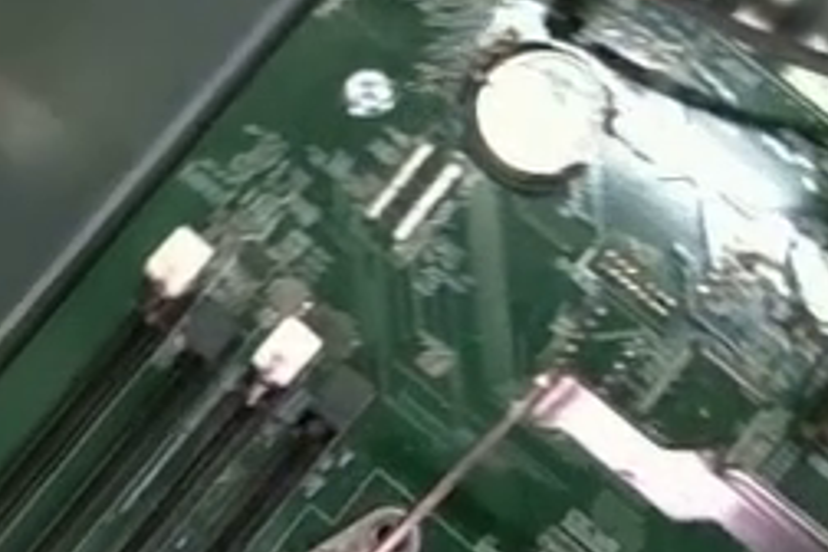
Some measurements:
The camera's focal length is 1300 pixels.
[request] From the camera's view, to reach the silvery cpu cover at (x=737, y=537), which way must the coin battery at (x=537, y=110) travel horizontally?
a. left b. right
[reply] b. right
[request] Would the robot find the coin battery at (x=537, y=110) too wide for its fingers, which open to 2 in?
a. No b. Yes
[reply] a. No
[request] For moving the silvery cpu cover at (x=737, y=537) to the coin battery at (x=537, y=110), state the direction in the image: up or down.
a. up b. down
[reply] a. up
